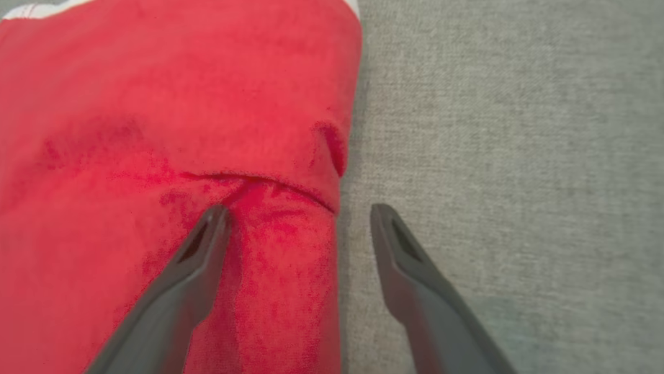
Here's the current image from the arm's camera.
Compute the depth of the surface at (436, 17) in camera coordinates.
13.6 cm
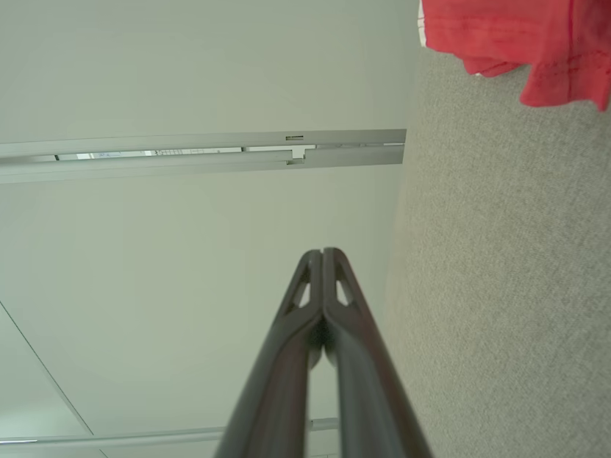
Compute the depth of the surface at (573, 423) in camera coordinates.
16.0 cm
